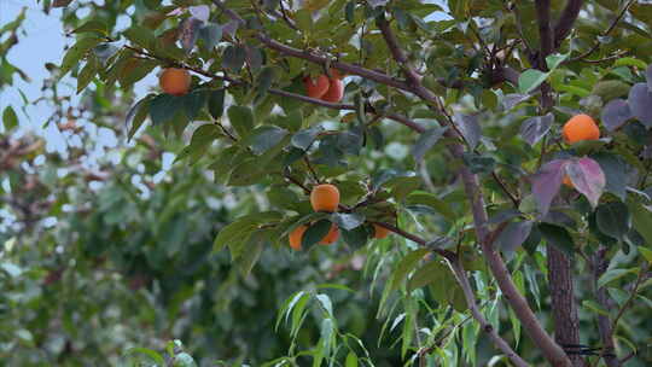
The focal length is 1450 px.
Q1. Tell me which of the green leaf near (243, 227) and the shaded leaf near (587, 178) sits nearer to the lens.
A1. The shaded leaf sits closer.

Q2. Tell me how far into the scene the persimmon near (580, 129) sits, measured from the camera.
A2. 256.7 centimeters or so.

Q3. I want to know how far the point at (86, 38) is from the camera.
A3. I'd say 280.0 centimeters.

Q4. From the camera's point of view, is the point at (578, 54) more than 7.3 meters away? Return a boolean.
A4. false

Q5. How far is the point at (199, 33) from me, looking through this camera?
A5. Its depth is about 259.2 centimeters.

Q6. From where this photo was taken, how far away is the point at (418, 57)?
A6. The camera is 320.5 centimeters from the point at (418, 57).

